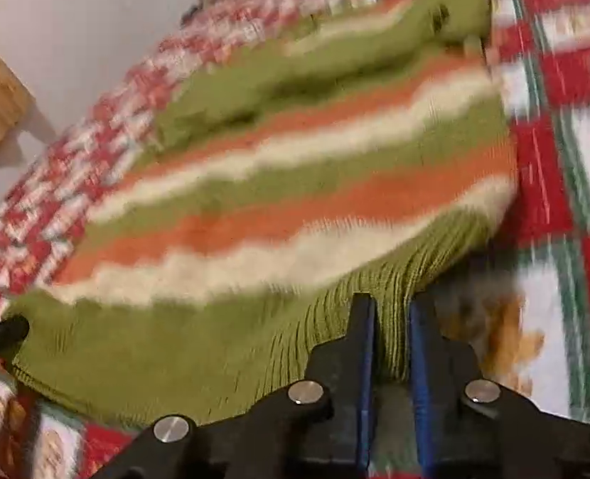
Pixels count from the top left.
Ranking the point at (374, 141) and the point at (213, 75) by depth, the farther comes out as the point at (213, 75).
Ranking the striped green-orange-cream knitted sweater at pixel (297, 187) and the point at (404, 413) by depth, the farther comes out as the striped green-orange-cream knitted sweater at pixel (297, 187).
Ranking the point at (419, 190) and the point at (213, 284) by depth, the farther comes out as the point at (213, 284).
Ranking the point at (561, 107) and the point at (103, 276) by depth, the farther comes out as the point at (103, 276).
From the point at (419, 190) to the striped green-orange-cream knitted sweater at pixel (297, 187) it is 9 cm.
